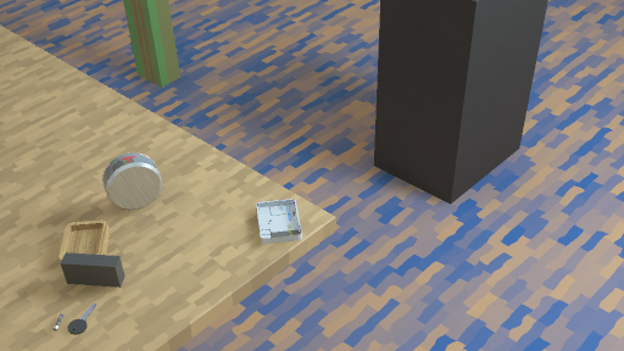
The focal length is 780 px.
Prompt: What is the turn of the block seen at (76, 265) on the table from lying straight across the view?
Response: about 6 degrees

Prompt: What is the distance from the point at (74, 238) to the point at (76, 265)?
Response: about 4in

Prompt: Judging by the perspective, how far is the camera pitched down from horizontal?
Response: about 37 degrees

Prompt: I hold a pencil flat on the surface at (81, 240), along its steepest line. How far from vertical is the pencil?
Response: about 90 degrees

